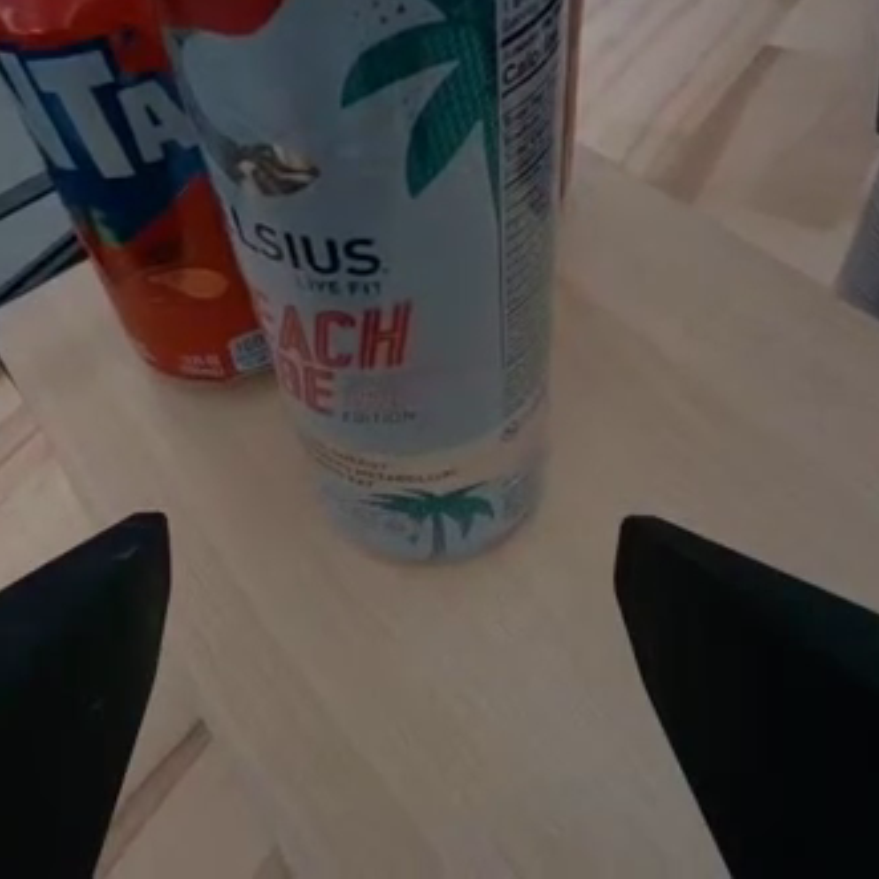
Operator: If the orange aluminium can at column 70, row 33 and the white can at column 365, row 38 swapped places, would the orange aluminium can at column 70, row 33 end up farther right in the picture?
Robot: yes
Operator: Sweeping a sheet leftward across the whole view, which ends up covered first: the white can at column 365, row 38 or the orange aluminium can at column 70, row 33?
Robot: the white can
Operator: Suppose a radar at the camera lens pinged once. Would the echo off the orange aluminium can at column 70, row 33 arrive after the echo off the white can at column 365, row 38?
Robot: yes
